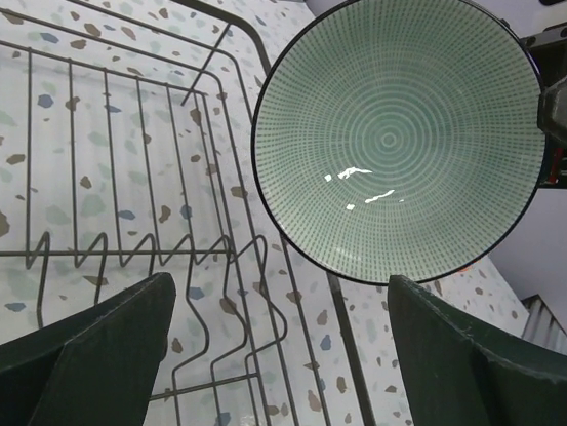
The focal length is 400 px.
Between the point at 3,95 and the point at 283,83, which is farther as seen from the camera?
the point at 3,95

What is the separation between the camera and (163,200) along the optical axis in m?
0.383

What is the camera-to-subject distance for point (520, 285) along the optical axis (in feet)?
2.375

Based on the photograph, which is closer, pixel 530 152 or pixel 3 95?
pixel 530 152

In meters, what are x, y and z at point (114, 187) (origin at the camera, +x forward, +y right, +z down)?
(0.362, -0.150, -0.023)

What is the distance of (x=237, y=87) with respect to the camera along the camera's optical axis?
0.525 m

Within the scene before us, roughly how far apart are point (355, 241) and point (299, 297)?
25.2 cm

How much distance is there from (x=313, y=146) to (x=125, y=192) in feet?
0.793

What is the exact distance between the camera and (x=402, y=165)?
0.610ft

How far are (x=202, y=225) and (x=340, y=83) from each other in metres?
0.254

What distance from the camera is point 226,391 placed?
0.328 metres

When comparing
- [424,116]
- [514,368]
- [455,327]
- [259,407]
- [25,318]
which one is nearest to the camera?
[514,368]

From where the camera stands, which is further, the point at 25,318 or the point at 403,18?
the point at 25,318

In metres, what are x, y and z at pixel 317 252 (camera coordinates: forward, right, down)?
(0.171, 0.015, 0.017)

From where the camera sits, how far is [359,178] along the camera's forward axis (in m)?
0.188

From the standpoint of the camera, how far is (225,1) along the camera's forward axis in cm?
60.7

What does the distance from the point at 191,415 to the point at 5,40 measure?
366 millimetres

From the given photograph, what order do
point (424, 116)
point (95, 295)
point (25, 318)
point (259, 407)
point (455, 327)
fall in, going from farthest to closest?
point (259, 407) → point (95, 295) → point (25, 318) → point (424, 116) → point (455, 327)

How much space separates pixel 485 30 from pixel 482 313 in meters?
0.556

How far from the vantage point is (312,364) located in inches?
15.19

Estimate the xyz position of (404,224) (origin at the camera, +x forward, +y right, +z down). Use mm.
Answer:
(180, 55, 5)

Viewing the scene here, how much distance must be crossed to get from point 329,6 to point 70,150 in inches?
24.88

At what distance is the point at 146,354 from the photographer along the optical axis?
0.394 feet
